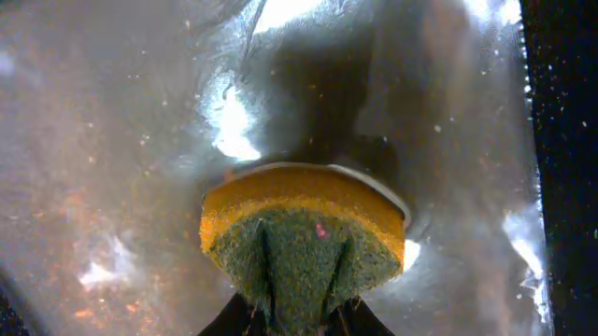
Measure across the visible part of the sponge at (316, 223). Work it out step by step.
True size ≈ 4.3 cm
Endpoints: (233, 284), (368, 186)
Apparent size = √((368 - 233)² + (284 - 186)²) = 167 px
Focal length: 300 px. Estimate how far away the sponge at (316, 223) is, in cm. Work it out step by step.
Depth = focal length · true size / apparent size = 300 · 4.3 / 167 = 7.7 cm
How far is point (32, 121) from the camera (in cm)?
8.4
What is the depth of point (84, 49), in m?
0.077
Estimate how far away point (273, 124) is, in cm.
8.1
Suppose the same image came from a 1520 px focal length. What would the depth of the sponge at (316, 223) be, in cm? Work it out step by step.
Depth = focal length · true size / apparent size = 1520 · 4.3 / 167 = 39.1 cm
